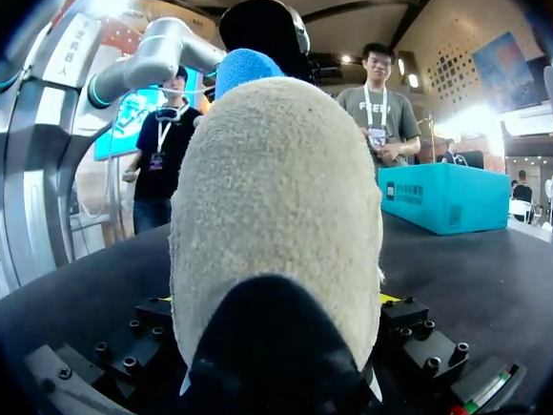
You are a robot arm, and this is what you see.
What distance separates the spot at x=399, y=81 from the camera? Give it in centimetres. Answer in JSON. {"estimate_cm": 416.3}
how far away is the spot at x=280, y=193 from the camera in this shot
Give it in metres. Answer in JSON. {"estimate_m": 0.047}
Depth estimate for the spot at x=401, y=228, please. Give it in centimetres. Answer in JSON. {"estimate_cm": 36.7}
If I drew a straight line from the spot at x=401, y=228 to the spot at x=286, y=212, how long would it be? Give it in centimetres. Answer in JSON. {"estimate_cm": 41.8}
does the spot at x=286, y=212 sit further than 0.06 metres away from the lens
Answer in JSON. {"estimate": false}
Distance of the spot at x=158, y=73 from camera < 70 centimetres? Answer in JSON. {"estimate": true}
